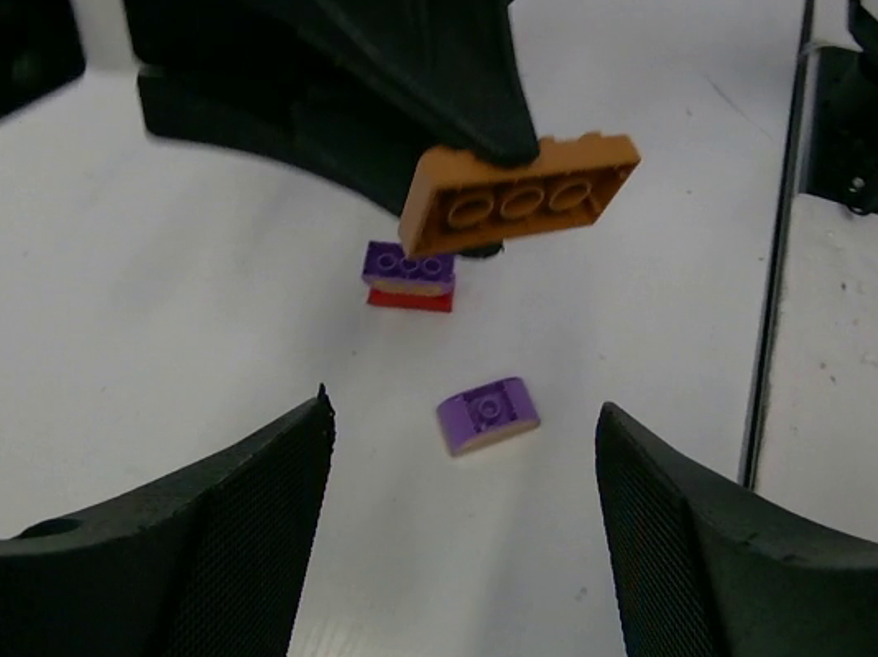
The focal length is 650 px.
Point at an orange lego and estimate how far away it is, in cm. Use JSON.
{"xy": [467, 202], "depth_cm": 17.2}
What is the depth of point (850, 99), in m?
0.555
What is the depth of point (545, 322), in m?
0.483
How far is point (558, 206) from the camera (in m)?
0.183
